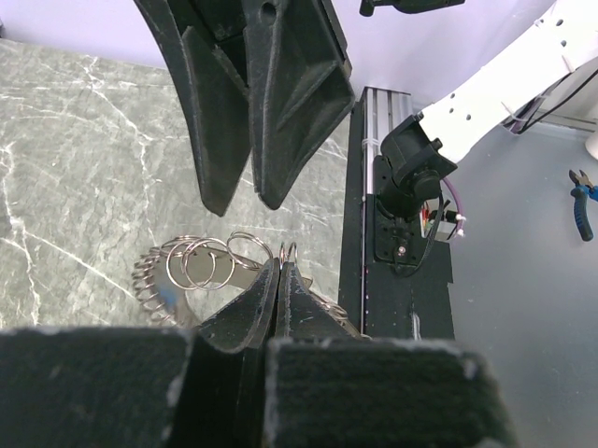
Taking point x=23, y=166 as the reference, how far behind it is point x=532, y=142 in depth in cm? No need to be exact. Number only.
18
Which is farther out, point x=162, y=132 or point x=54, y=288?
point x=162, y=132
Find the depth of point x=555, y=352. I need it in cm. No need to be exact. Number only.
47
